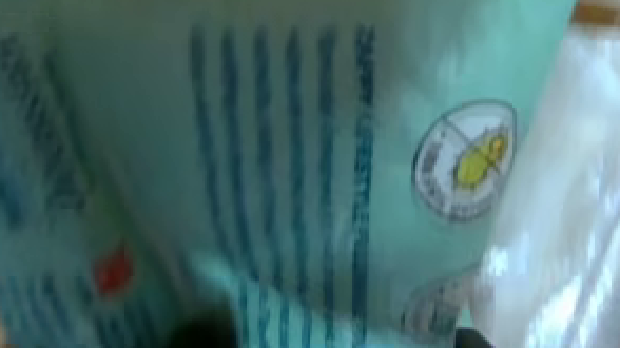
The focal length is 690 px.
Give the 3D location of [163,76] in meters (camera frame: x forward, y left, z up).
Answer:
(0.070, 0.015, 0.010)

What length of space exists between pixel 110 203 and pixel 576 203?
8.6cm

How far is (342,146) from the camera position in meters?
0.071

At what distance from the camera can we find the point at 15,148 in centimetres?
7.6

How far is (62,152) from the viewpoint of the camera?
7.6cm

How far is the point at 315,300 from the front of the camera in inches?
3.18

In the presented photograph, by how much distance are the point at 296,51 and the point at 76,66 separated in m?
0.023

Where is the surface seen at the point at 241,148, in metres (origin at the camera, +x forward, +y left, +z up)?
(0.072, 0.007, 0.003)

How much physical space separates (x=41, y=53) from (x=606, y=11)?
0.086 metres

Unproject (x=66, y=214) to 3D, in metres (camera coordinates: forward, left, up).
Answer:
(0.079, 0.028, -0.004)

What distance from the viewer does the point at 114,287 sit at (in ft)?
0.274

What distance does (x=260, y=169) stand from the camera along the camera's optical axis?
73 millimetres

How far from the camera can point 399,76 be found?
0.069 metres

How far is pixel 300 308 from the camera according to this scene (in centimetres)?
8.1

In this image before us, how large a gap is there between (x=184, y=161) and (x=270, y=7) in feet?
0.062

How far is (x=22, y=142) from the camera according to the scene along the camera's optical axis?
0.075 metres
